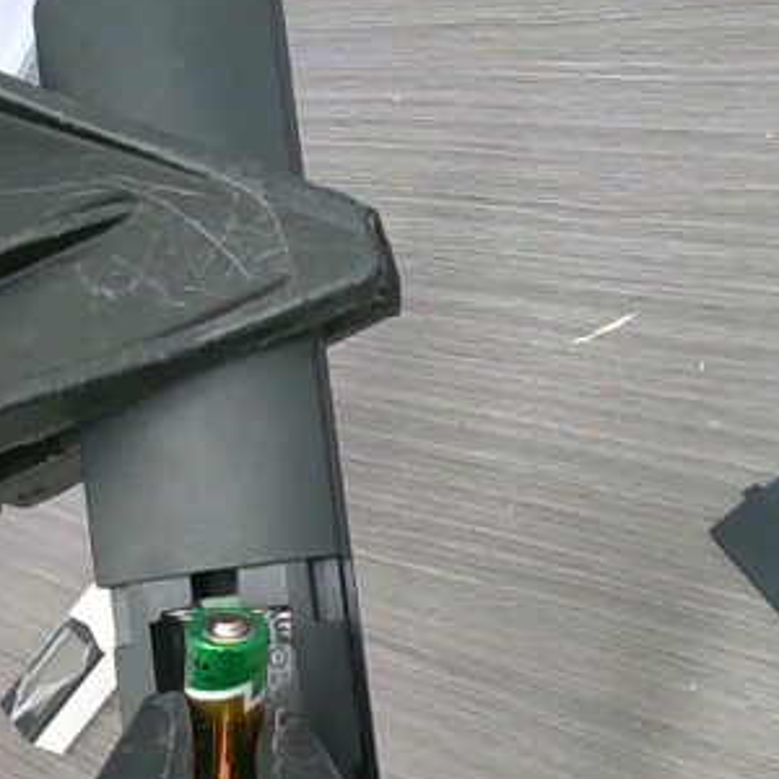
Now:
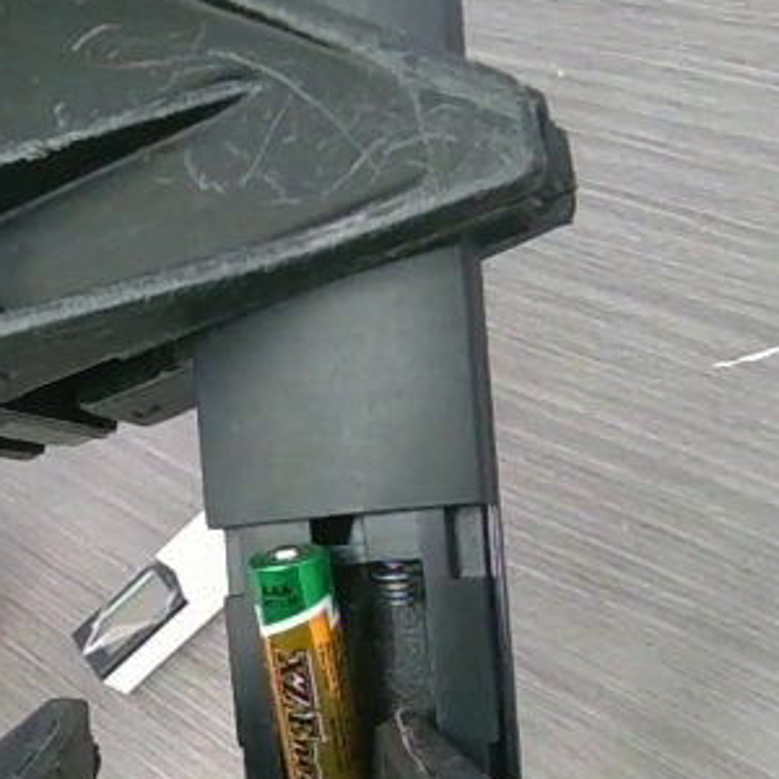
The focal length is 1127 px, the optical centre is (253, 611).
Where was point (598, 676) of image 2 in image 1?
[503, 659]
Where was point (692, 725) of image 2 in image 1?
[598, 692]
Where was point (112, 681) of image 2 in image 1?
[44, 743]
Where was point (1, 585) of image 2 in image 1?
out of view
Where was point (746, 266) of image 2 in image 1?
[590, 244]
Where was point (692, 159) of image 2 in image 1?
[526, 155]
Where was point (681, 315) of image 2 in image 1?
[536, 301]
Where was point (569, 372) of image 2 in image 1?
[440, 373]
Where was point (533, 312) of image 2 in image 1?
[399, 323]
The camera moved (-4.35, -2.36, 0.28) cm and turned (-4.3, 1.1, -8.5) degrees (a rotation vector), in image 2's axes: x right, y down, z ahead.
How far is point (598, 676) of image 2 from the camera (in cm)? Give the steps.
Same point in image 1: (503, 659)
Lens distortion: small
Without the rotation = (503, 659) rotated by (4.3, -1.1, 8.5) degrees = (477, 609)
Parallax in x = 477 − 598 = -121 px
Pixels from centre = 477 − 253 = 224 px
Depth = (focal length × move right − pixels from centre × move ahead) / parallax = (1127 × (-4.35) − 224 × 0.28) / (-121) = (-4902.45 − 62.72) / (-121) = -4965.17 / (-121) = 41.0 cm
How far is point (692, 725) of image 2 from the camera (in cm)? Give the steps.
Same point in image 1: (598, 692)
Lens distortion: small
Without the rotation = (598, 692) rotated by (4.3, -1.1, 8.5) degrees = (564, 655)
Parallax in x = 564 − 692 = -128 px
Pixels from centre = 564 − 253 = 311 px
Depth = (focal length × move right − pixels from centre × move ahead) / parallax = (1127 × (-4.35) − 311 × 0.28) / (-128) = (-4902.45 − 87.08) / (-128) = -4989.53 / (-128) = 39.0 cm
